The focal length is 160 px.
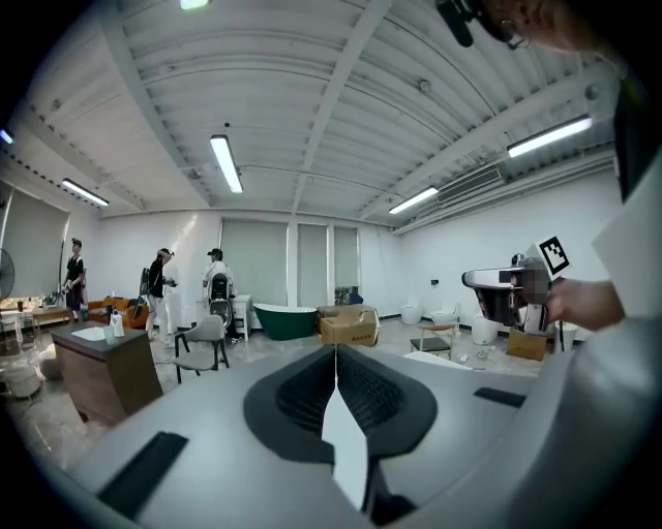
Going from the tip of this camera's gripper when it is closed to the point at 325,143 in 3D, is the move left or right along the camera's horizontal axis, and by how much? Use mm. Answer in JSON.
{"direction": "left", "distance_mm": 115}

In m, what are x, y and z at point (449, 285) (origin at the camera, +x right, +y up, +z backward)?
(2.628, -0.455, -3.061)

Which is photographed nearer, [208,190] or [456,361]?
[456,361]

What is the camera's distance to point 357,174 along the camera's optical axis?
7.934 ft

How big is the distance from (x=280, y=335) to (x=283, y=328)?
0.17 m

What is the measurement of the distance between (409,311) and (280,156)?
407.2 cm

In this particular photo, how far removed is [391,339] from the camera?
106.15 inches

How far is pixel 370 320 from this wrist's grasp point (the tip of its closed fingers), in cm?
248.3

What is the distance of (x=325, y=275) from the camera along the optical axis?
3.86m

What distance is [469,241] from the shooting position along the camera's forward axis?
103.60 inches

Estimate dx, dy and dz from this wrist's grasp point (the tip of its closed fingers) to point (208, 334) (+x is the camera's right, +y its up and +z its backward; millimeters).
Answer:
(-1221, -614, -1098)

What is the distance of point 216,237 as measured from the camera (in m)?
2.94

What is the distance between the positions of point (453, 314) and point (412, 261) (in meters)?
1.91

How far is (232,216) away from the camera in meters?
3.13

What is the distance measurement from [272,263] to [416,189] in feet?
11.31

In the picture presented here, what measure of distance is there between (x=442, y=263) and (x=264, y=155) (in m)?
4.12

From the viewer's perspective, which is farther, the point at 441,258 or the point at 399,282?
the point at 399,282

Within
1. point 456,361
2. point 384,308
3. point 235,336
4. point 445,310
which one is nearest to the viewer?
point 456,361

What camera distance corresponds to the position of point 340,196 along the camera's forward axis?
124.19 inches

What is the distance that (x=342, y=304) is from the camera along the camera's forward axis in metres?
3.88

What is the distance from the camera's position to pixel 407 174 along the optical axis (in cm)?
229.6

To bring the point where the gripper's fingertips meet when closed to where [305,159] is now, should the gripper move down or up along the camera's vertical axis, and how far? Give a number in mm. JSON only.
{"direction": "up", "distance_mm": 1491}

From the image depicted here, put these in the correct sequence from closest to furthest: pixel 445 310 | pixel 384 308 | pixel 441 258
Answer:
1. pixel 445 310
2. pixel 441 258
3. pixel 384 308

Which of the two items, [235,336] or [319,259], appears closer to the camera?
[235,336]

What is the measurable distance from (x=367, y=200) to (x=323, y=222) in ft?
3.98

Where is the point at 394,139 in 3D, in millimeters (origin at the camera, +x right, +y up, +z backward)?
(790, 1631, -1624)

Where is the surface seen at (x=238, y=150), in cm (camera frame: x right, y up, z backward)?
(-131.1, 159.9, -167.1)
